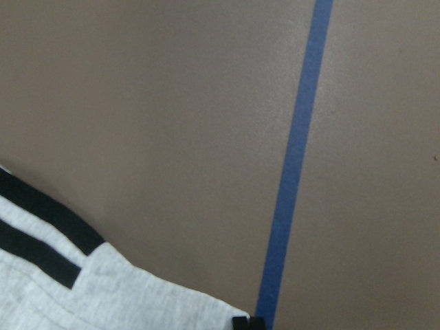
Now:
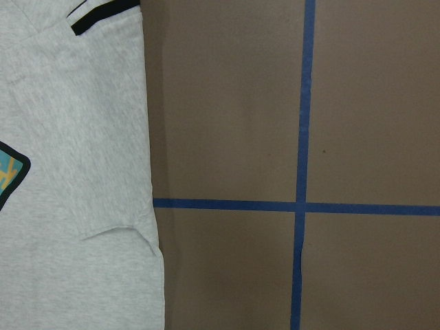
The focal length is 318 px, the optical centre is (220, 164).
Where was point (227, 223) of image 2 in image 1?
out of view
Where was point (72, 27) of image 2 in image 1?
out of view
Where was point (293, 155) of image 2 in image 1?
out of view
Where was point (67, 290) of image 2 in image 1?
out of view
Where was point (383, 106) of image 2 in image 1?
out of view
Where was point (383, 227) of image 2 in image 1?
out of view
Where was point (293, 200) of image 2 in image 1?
out of view
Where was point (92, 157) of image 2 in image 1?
out of view
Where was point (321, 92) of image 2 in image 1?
out of view
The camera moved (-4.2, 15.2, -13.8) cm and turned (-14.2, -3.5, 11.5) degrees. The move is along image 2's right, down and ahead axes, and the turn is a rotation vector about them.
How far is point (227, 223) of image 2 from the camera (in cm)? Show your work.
Same point in image 1: out of view, so can't triangulate
Estimated depth ≈ 32.7 cm
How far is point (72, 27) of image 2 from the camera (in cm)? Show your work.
Same point in image 1: out of view, so can't triangulate
Estimated depth ≈ 30.2 cm
